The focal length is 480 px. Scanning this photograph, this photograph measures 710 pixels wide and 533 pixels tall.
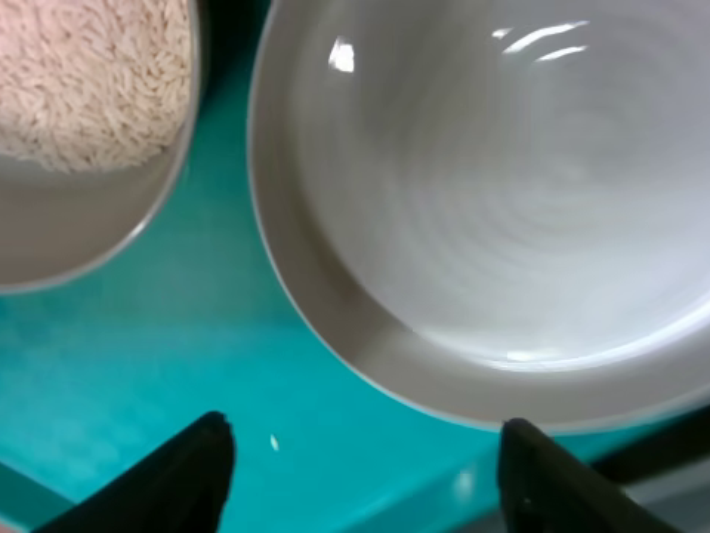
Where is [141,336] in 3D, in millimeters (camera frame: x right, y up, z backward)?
(-80, -27, -182)

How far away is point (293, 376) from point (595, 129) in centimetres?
13.5

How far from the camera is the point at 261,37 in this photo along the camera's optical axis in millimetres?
132

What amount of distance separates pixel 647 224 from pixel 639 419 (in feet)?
0.257

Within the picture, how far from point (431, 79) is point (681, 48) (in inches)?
2.67

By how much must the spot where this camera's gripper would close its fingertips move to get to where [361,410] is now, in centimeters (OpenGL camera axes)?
(0.1, -2.5, -10.0)

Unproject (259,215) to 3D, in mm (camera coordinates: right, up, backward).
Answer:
(-28, 15, -143)

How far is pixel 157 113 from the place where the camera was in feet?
0.425

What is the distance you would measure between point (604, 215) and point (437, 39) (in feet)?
0.249

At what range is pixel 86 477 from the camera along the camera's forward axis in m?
0.222

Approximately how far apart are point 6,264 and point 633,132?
17.2 centimetres

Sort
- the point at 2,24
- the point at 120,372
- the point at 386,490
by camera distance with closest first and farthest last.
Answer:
the point at 2,24, the point at 120,372, the point at 386,490

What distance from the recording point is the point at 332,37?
125 millimetres

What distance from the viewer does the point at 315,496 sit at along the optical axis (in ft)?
0.724

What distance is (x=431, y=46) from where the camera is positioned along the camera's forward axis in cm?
12.9

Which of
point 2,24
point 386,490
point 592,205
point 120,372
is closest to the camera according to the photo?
point 2,24

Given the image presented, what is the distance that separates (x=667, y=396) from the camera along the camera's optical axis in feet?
0.531

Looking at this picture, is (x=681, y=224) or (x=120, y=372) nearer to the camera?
(x=681, y=224)

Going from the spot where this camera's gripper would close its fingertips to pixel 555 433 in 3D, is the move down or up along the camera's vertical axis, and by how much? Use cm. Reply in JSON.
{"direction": "down", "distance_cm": 2.5}

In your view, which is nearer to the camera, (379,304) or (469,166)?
(469,166)

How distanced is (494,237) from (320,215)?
2.23 inches

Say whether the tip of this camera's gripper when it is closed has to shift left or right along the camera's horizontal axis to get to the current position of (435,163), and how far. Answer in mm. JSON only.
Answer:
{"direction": "right", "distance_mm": 23}

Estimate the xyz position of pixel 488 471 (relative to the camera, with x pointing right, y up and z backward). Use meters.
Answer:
(0.057, -0.088, -0.203)

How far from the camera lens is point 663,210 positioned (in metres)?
0.149

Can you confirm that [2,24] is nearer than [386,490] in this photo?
Yes

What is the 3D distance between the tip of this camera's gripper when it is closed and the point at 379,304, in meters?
0.075

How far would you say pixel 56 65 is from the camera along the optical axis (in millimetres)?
125
